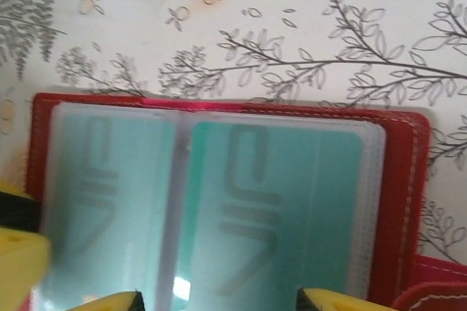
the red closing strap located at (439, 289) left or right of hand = right
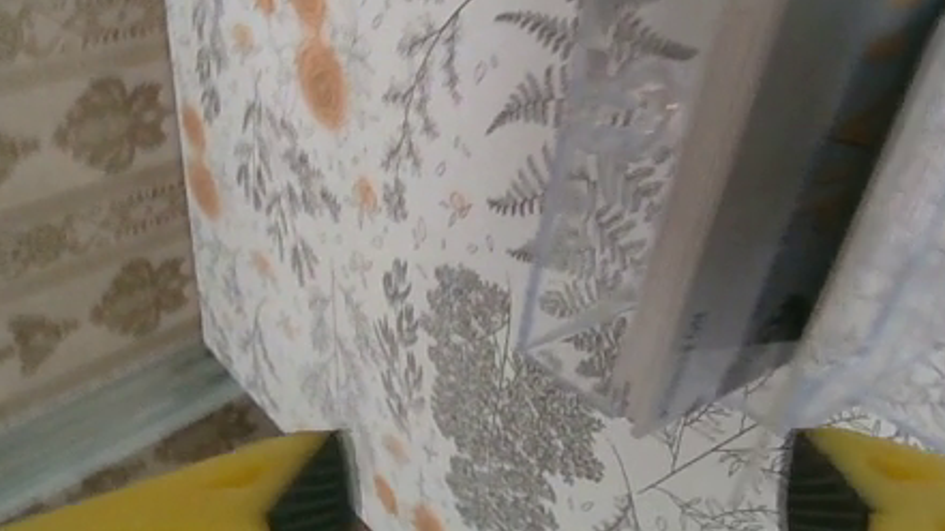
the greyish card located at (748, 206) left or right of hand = right
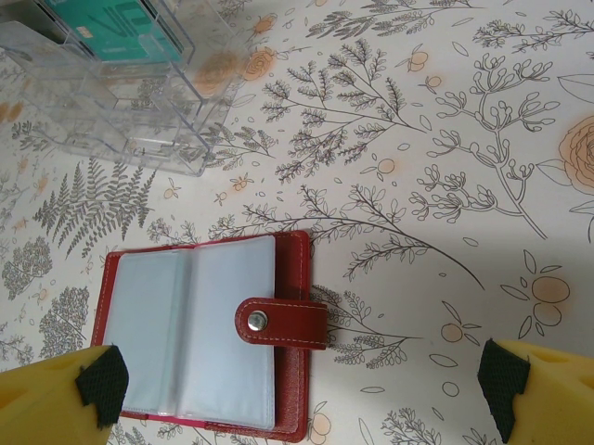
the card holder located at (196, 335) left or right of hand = left
